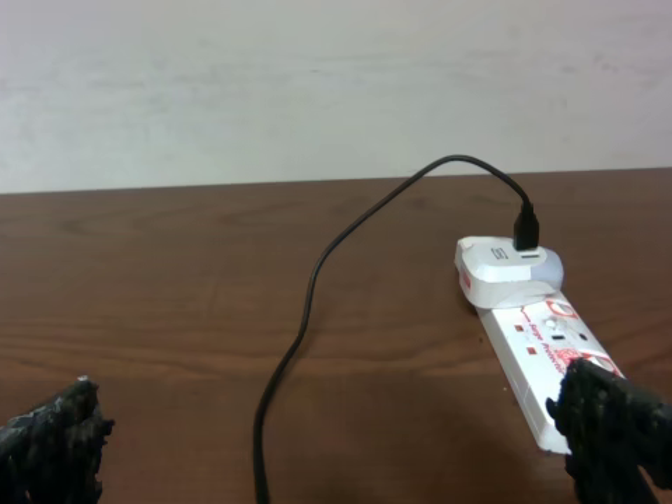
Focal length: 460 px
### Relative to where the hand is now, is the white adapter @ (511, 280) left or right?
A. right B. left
A. right

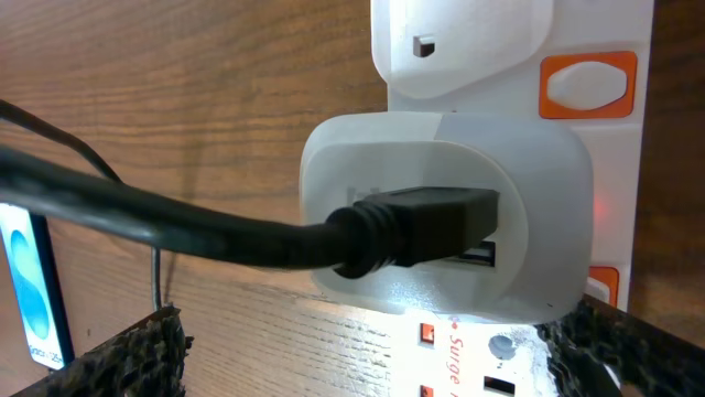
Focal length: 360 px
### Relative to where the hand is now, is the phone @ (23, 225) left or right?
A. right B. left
B. left

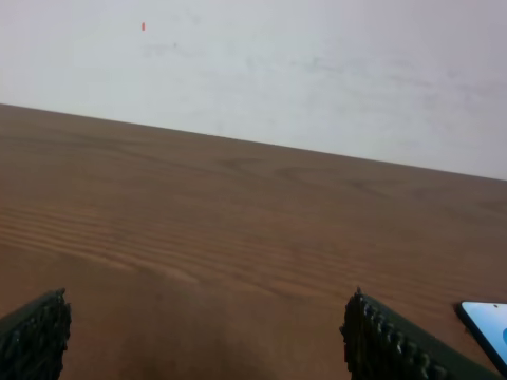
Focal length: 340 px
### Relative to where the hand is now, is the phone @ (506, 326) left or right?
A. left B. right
B. right

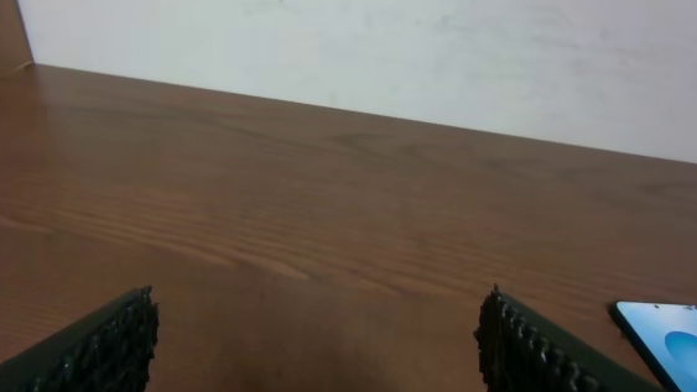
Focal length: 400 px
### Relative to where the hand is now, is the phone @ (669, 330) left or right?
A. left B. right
B. right

